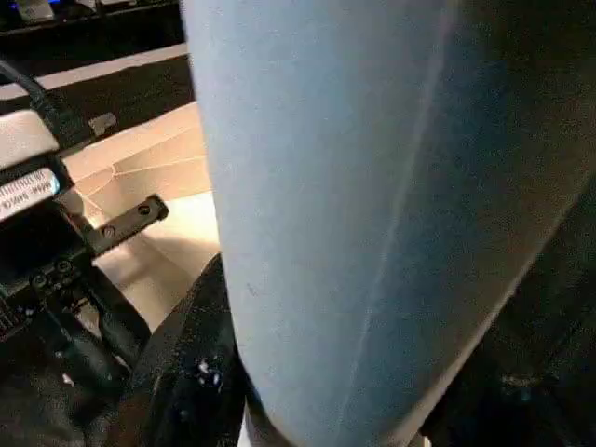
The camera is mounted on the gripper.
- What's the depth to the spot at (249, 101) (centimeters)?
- Looks like 4.3 centimeters.
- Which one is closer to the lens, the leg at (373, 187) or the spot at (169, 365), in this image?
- I'd say the leg at (373, 187).
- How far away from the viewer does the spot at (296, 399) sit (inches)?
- Its depth is about 2.7 inches.
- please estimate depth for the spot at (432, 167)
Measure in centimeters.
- 4.0 centimeters, roughly.
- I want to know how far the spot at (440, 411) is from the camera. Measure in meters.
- I'd estimate 0.077 meters.
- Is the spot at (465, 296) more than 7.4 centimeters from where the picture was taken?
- No.
